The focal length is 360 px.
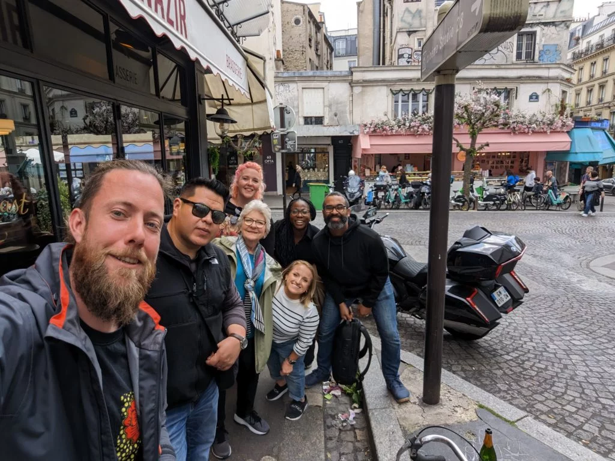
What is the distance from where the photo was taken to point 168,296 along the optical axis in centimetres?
172

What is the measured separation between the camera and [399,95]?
20.7m

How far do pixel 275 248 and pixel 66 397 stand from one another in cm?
240

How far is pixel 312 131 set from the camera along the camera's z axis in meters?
20.9

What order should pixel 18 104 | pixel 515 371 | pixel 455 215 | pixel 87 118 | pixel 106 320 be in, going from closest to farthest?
pixel 106 320 → pixel 18 104 → pixel 87 118 → pixel 515 371 → pixel 455 215

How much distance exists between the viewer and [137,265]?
1166 mm

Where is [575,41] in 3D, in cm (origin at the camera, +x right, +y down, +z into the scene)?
(3469, -2451, 4638)

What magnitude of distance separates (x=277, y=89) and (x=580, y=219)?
16239 millimetres

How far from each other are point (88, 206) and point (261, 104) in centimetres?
531

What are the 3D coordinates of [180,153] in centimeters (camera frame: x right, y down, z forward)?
(-183, -111, 516)

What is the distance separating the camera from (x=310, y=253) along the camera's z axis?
3.21 meters

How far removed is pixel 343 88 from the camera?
825 inches

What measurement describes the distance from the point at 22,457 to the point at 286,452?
2.16 meters

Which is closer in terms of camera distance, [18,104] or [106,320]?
[106,320]

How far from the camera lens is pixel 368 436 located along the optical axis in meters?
2.83

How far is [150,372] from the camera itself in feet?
4.15

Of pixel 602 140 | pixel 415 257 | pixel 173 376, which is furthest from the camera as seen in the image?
pixel 602 140

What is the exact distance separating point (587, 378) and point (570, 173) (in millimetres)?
29591

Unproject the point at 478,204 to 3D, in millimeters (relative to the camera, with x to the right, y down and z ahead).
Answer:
(7202, -1076, 15109)

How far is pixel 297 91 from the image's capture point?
69.3 ft

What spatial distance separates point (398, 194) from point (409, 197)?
51 centimetres

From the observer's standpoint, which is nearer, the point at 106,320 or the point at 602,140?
the point at 106,320

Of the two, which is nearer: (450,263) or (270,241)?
(270,241)
